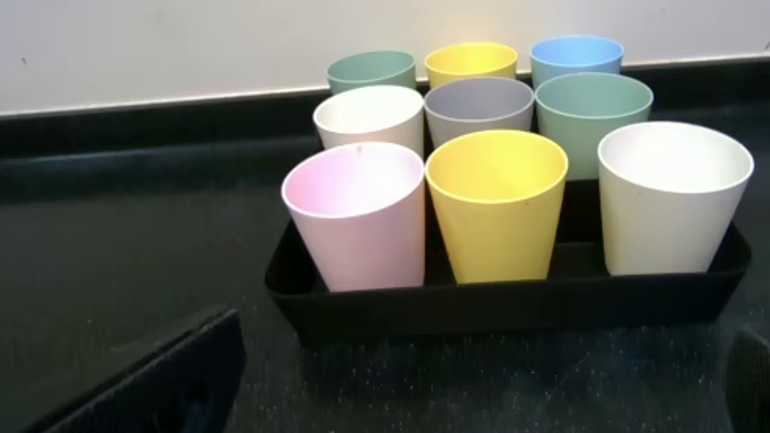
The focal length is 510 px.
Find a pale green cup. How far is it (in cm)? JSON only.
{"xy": [592, 102], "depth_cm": 39.2}
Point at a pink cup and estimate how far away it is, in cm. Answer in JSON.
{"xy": [352, 190], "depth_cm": 31.5}
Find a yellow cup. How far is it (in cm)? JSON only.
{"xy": [494, 168], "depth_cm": 32.3}
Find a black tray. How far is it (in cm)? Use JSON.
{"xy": [585, 298], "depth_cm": 27.9}
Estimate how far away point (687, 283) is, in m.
0.27
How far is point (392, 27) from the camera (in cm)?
48.6
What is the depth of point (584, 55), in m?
0.46
